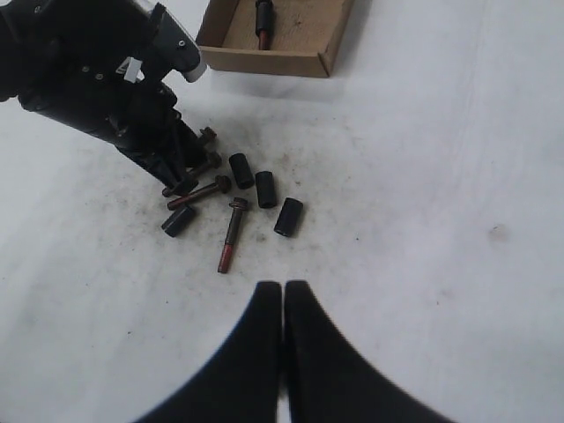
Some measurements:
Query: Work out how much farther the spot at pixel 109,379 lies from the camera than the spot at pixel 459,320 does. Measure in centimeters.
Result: 8.3 centimeters
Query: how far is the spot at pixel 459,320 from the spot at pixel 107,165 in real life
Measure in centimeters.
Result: 41.1 centimeters
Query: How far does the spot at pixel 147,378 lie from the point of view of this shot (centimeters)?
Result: 40.4 centimeters
